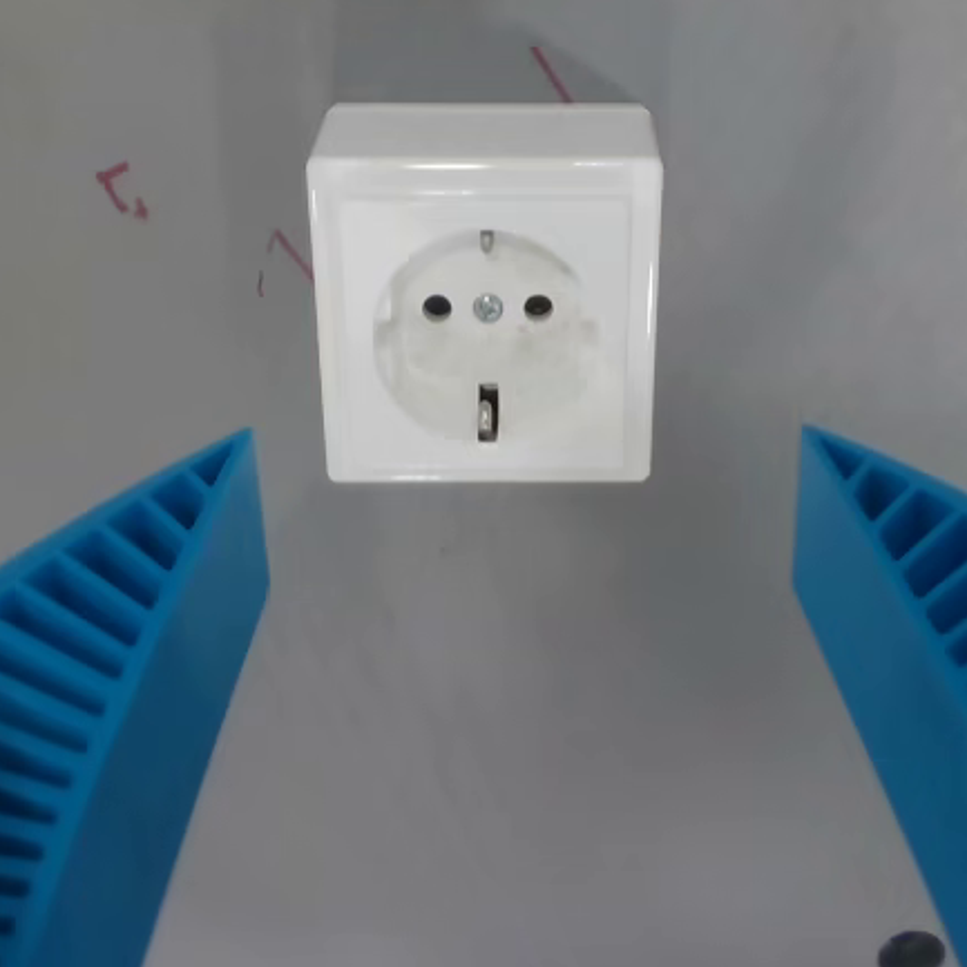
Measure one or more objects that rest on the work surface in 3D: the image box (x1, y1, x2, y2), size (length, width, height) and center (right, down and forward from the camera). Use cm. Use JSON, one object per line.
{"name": "white power socket", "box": [308, 105, 663, 480], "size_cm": [6.1, 5.9, 5.0], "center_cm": [0.1, -4.0, 25.9]}

